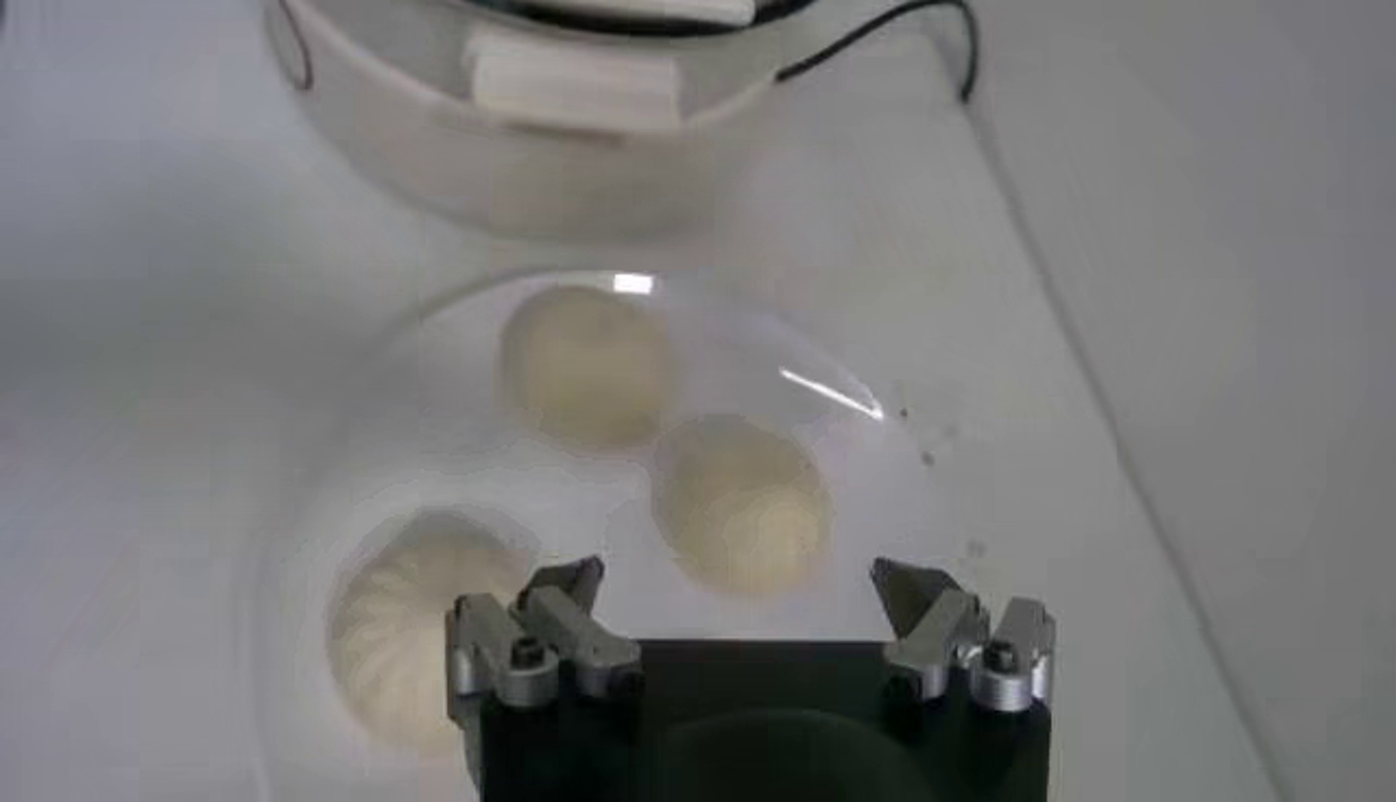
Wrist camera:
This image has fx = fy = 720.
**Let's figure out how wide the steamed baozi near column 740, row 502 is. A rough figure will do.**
Around 9 centimetres

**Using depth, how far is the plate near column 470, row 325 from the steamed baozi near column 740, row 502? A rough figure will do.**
Around 16 centimetres

